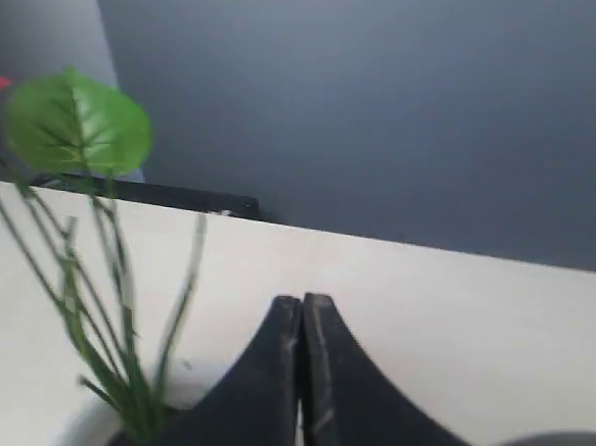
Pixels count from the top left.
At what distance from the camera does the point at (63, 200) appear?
724 millimetres.

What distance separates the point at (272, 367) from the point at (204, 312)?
434 millimetres.

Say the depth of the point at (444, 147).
771 millimetres.

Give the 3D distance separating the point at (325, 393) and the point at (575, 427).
373 millimetres.

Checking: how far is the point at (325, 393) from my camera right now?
77 millimetres.

